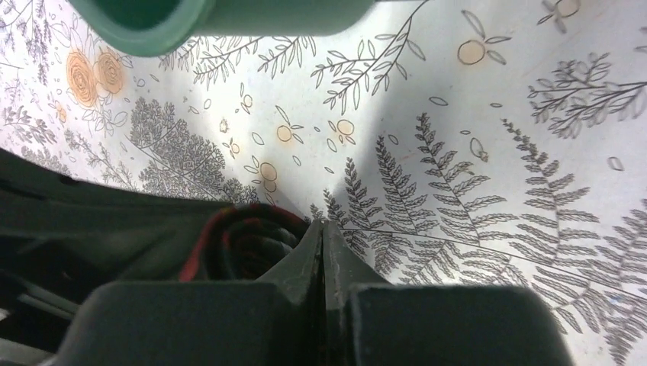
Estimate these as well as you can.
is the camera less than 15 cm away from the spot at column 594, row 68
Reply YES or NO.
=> YES
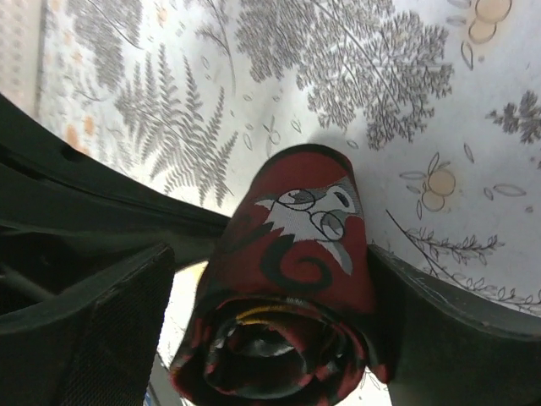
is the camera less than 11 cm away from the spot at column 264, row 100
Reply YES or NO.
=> NO
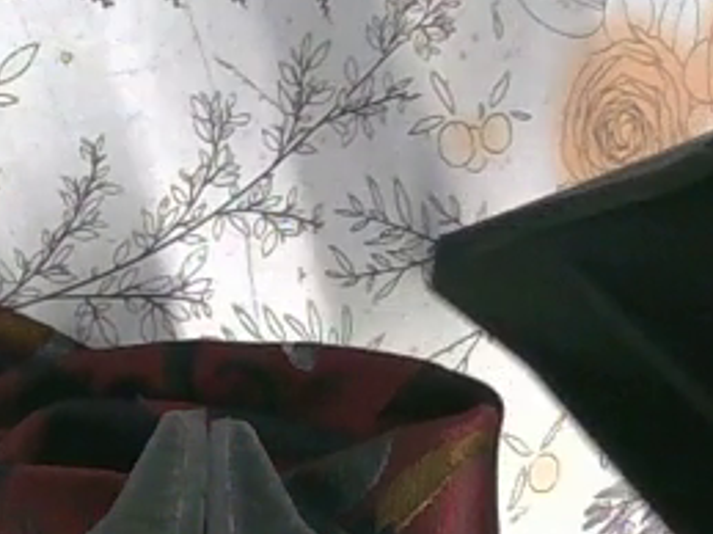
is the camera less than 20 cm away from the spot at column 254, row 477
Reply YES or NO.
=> YES
